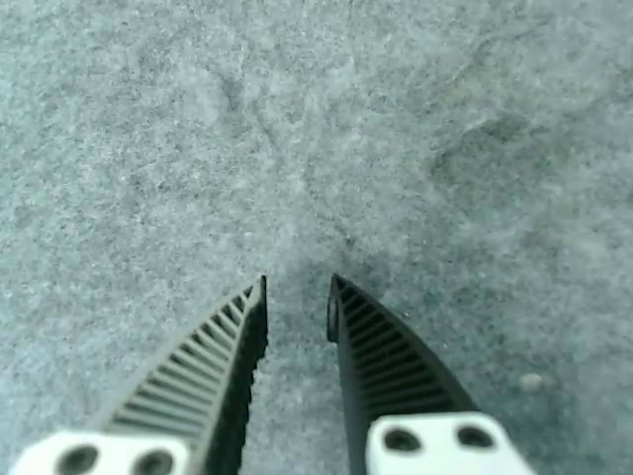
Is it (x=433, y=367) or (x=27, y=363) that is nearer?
(x=433, y=367)

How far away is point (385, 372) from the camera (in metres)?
0.100

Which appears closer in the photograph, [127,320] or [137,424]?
[137,424]

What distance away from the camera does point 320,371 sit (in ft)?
0.451

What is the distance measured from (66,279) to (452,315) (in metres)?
0.126

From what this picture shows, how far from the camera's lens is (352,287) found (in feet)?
0.419

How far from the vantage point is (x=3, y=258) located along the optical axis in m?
0.153

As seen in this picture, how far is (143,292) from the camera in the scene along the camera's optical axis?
0.482 feet

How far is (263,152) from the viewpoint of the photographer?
6.04 inches

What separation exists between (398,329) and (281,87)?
0.312 feet

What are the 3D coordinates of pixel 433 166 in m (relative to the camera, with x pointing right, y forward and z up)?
(0.039, 0.149, 0.025)

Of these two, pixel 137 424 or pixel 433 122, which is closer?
pixel 137 424

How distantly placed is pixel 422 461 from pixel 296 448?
0.224 feet

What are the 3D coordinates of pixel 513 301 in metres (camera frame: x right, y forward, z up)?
(0.061, 0.138, -0.018)

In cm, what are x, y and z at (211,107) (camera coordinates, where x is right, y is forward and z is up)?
(-3.7, 15.9, 4.8)

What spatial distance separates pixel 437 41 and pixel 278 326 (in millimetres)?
113

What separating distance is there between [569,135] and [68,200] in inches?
6.73

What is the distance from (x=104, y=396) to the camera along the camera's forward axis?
0.463ft

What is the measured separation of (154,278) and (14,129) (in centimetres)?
7.9

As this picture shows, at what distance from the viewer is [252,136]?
0.509 feet

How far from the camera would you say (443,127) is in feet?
0.497
